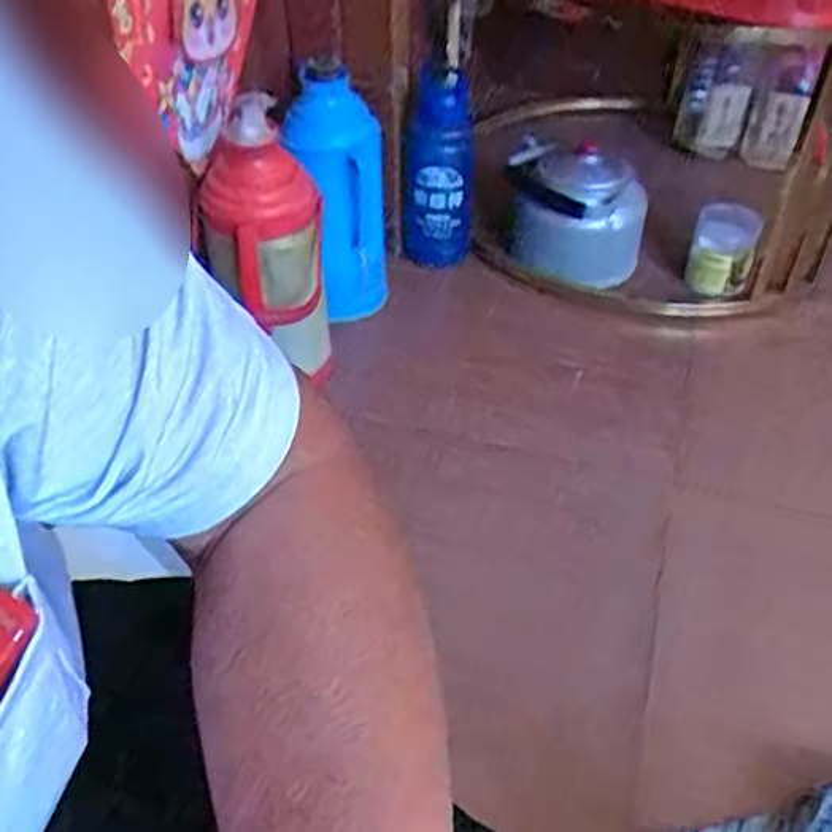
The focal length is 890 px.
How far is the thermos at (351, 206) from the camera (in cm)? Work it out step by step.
Edges: (310, 58), (378, 312)
Physical size across the view ≈ 37.5 cm
Apparent size = √((378 − 310)² + (312 − 58)²) = 263 px
Depth = focal length × physical size / apparent size = 890 × 37.5 / 263 = 126.9 cm
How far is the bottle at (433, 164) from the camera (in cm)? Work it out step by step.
Edges: (441, 65), (437, 268)
Physical size across the view ≈ 31.0 cm
Apparent size = √((441 − 437)² + (268 − 65)²) = 203 px
Depth = focal length × physical size / apparent size = 890 × 31.0 / 203 = 135.9 cm
